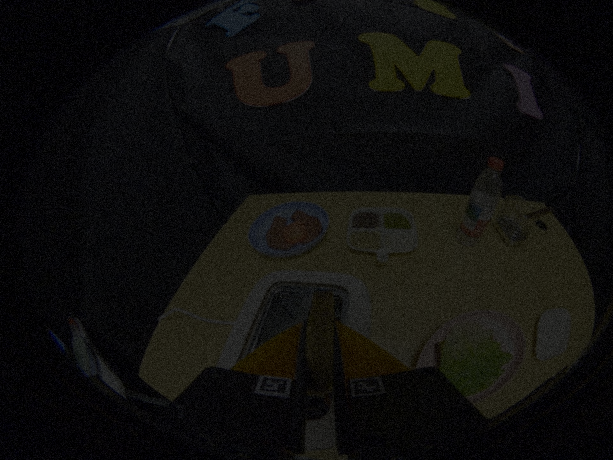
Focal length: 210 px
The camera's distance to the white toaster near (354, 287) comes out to 182 millimetres.
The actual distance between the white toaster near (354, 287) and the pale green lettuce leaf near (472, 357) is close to 243 millimetres.
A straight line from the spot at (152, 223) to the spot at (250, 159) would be 477 millimetres long.
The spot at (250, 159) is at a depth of 723 millimetres.
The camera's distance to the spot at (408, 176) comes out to 662 millimetres.
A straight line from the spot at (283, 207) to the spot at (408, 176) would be 466 millimetres long.
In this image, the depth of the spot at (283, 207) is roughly 589 millimetres.
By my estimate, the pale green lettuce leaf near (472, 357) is 159 millimetres from the camera.
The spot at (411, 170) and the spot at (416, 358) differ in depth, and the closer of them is the spot at (416, 358).
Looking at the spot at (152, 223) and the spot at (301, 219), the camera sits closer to the spot at (301, 219).
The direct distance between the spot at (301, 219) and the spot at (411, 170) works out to 457 millimetres.
